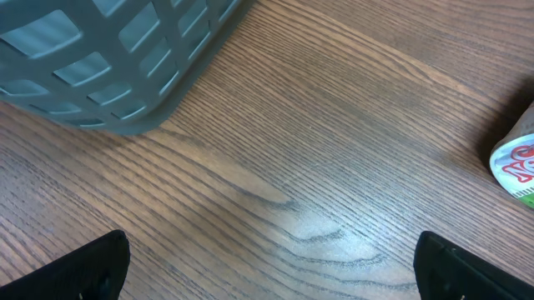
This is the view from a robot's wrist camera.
State the lateral offset of the basket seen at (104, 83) with respect to the gripper tips. Answer in cm. No need to be exact. -> 8 centimetres to the left
How far is the basket from the tool's pointing line, up or down, in the wrist camera image? Answer in cm. No need to be exact. -> 5 centimetres up
How much more forward travel do the fingers need to be level with the basket? Answer in cm. No need to be exact. -> About 6 centimetres
